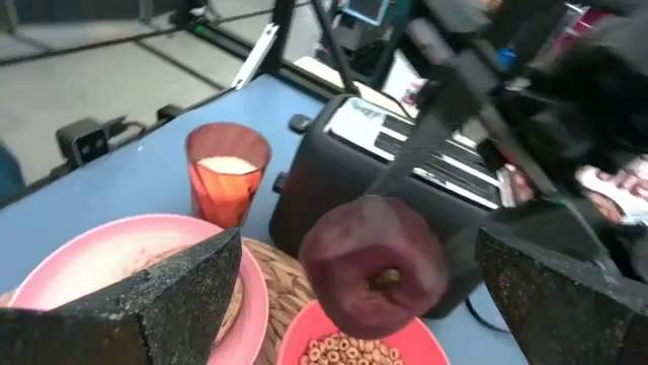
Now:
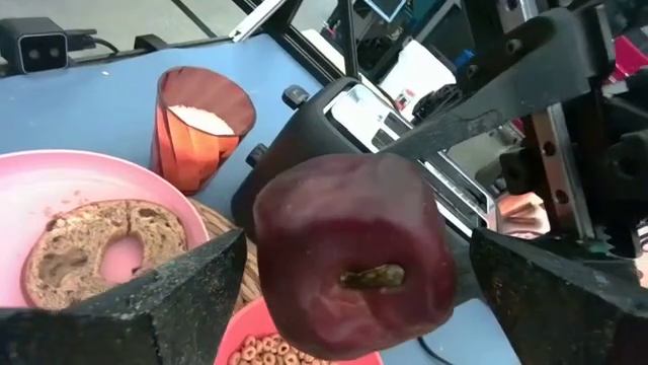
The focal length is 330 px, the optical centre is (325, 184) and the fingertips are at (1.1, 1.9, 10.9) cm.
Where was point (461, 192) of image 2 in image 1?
[474, 168]
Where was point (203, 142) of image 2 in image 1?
[232, 183]
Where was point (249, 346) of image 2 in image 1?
[313, 348]
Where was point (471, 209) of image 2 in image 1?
[484, 181]
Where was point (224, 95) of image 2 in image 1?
[240, 139]
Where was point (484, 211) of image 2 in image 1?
[496, 180]
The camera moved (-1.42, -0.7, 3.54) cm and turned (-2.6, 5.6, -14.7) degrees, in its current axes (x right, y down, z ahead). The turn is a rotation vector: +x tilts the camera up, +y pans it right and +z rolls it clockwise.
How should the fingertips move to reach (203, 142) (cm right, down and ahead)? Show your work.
In image 1: (232, 183)
Lens distortion: small
Corrected for the turn = (232, 183) rotated by (2.6, -5.6, 14.7) degrees = (202, 139)
Shift in y = 139 − 142 = -3 px, too small to triangulate
Estimated depth ≈ 28.0 cm
Right of the camera ≈ -10.5 cm
Down from the camera ≈ -3.6 cm
Offset = (right, down, depth) − fingertips = (-10.5, -3.6, 28.0) − (1.1, 1.9, 10.9) = (-11.6, -5.5, 17.1) cm
If I closed now, would that point be between the fingertips? no
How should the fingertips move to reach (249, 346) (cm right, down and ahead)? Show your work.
In image 1: (313, 348)
Lens distortion: small
Corrected for the turn = (313, 348) rotated by (2.6, -5.6, 14.7) degrees = (242, 320)
Shift in y = 320 − 346 = -26 px
Pixels from centre = 320 − 184 = 136 px
Depth = (focal length × move down − pixels from centre × move ahead) ÷ shift = (330 × (-0.7) − 136 × 3.54) ÷ (-26) = (-231 − 481.44) ÷ (-26) = -712.44 ÷ (-26) = 27.4 cm
Right of the camera ≈ -6.4 cm
Down from the camera ≈ 13.6 cm
Offset = (right, down, depth) − fingertips = (-6.4, 13.6, 27.4) − (1.1, 1.9, 10.9) = (-7.5, 11.7, 16.5) cm
If I closed now, would that point be between the fingertips? no
